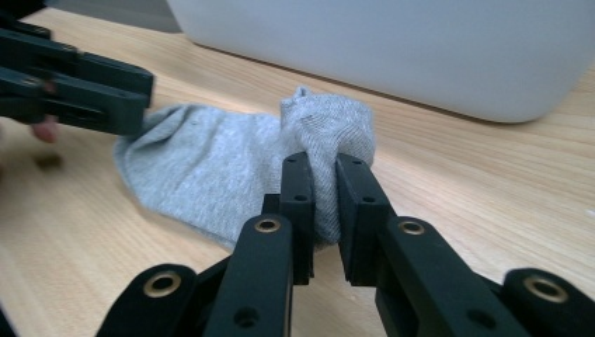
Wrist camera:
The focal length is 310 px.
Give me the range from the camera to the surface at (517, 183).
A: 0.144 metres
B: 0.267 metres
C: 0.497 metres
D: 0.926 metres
A
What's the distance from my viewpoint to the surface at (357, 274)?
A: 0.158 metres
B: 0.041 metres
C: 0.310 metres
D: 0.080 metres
D
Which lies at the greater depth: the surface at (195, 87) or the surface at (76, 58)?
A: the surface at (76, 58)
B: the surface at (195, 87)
B
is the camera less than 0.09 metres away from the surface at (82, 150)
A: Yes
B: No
B
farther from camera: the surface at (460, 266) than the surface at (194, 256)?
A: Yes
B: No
B
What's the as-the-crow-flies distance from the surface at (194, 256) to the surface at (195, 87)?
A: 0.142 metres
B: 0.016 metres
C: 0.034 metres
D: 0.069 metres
A
